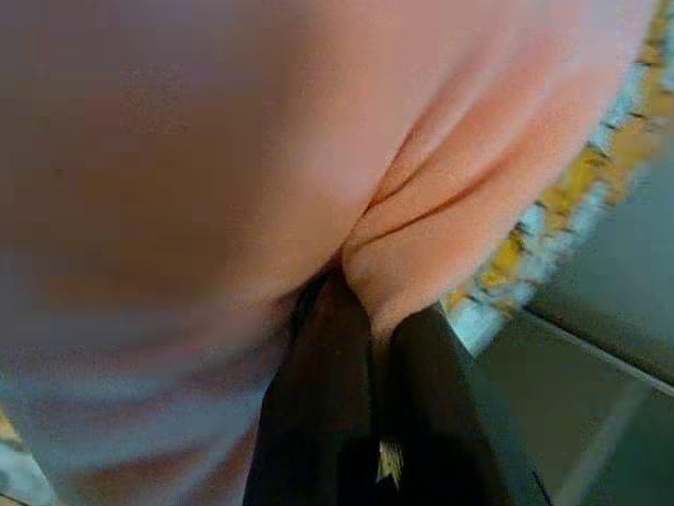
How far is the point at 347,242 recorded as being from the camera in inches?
3.16

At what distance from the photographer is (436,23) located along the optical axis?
6.8 centimetres

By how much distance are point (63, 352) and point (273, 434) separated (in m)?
0.041

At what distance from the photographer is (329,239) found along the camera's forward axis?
0.256 ft

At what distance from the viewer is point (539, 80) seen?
0.085 m

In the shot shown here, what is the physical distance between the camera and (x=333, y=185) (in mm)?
73

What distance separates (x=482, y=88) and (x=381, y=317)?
4.4cm

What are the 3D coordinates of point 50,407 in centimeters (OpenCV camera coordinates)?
(-5.2, 2.8, 8.1)

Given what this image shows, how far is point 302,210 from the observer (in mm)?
73

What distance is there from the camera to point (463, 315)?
22.91 inches

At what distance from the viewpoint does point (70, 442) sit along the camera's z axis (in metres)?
0.085

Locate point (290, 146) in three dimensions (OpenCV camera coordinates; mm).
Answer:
(-7, -16, 67)

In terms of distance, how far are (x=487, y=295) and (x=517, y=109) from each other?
556 millimetres

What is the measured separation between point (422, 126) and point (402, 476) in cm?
5.6

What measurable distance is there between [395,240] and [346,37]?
3.3 centimetres

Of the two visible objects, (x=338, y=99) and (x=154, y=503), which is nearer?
(x=338, y=99)

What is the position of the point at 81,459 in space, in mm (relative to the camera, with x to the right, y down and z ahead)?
(-50, 40, 86)

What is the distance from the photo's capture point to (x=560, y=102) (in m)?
0.090
